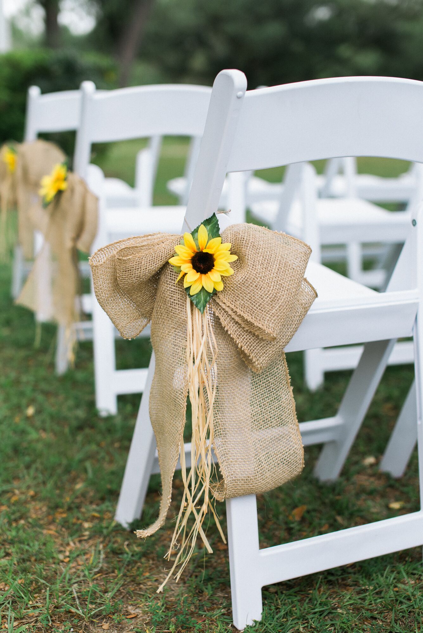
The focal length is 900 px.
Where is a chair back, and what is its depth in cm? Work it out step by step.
Position in the image: (138, 115)
Endpoints: (78, 129), (209, 100)
Span in pixels = √((209 − 78)² + (129 − 100)²) = 134 px
Physical span ≈ 32.0 cm
Distance from the camera = focal length × physical span / span in pixels = 900 × 32.0 / 134 = 214.9 cm
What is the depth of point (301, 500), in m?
2.026
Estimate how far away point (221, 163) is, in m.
1.480
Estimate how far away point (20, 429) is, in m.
2.293
